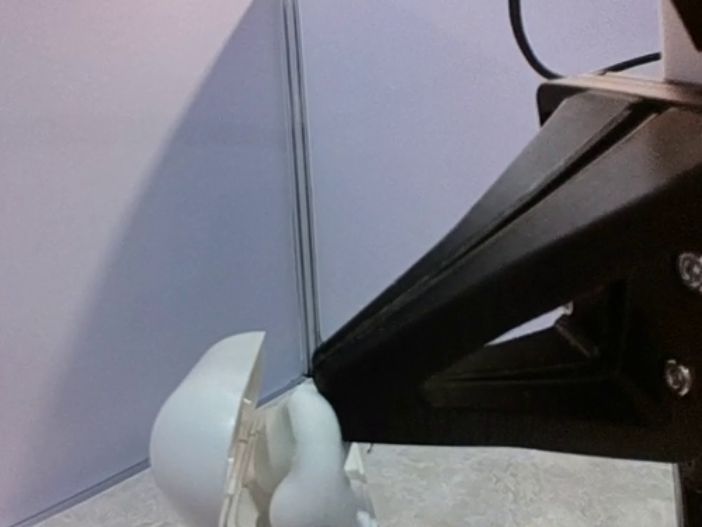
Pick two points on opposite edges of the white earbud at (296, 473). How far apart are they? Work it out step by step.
Actual size ≈ 1.3 cm
Edge pixels: (265, 481), (343, 462)
Apparent size = √((343 − 265)² + (481 − 462)²) = 80 px
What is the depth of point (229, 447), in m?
0.071
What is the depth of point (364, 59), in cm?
83.4
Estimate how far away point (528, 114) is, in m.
0.679
